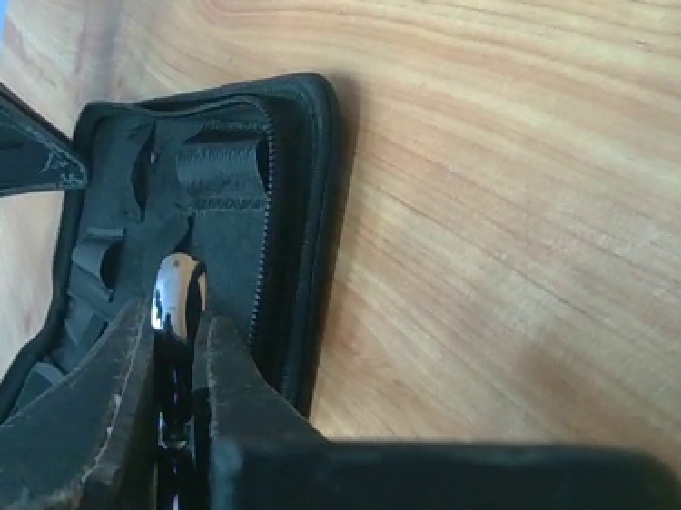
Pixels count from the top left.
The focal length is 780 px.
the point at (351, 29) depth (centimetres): 20.4
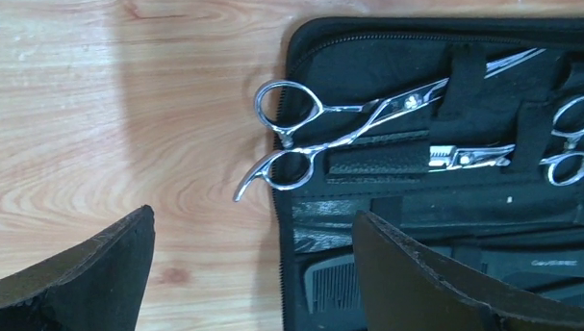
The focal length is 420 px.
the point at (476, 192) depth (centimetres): 24.5
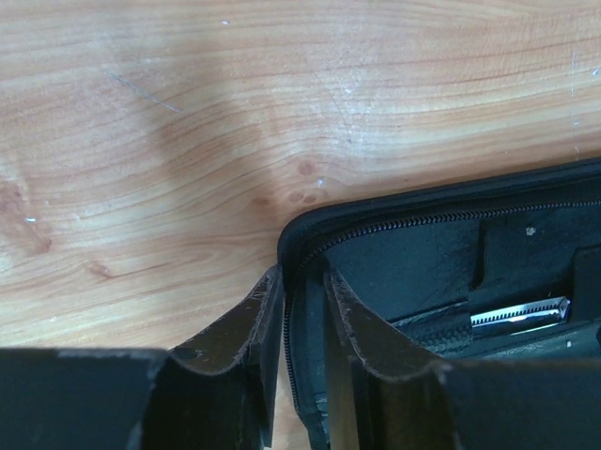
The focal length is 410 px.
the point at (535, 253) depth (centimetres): 16.4
